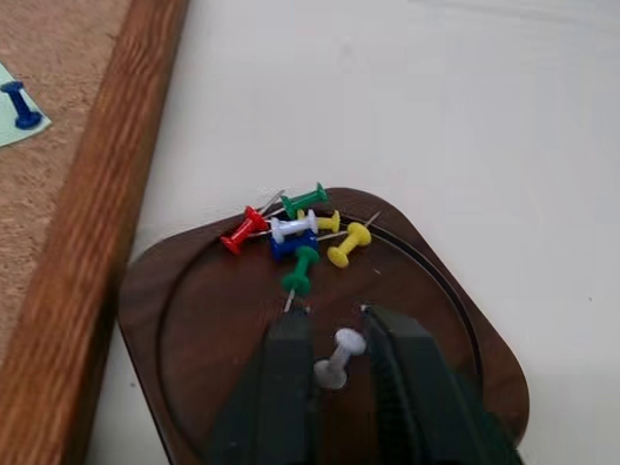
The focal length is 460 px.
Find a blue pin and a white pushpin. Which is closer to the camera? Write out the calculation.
Blue pin: at (22, 105), depth ≈ 14.2 cm
White pushpin: at (337, 356), depth ≈ 11.0 cm
Depths: 11.0 < 14.2
Answer: white pushpin
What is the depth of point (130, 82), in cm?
15.8
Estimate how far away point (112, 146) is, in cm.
14.1
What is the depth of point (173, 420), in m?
0.102
